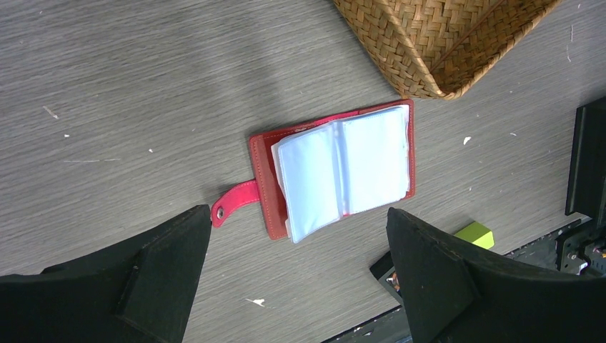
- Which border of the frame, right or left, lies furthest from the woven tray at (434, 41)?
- Left.
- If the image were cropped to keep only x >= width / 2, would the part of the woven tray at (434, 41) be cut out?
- No.
